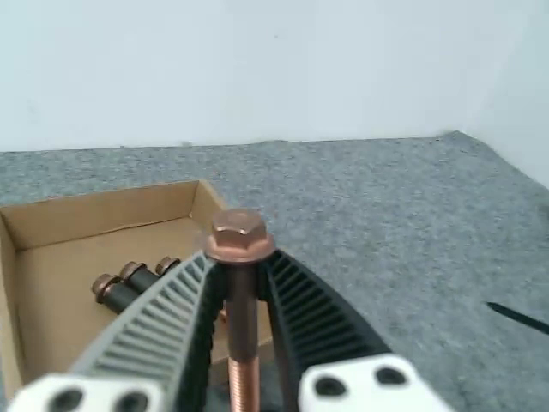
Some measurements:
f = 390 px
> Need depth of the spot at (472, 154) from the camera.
about 65.4 cm
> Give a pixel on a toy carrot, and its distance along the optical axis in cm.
not in view
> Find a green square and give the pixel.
not found
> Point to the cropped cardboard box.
(104, 210)
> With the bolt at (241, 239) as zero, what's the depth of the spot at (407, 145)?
about 51.3 cm
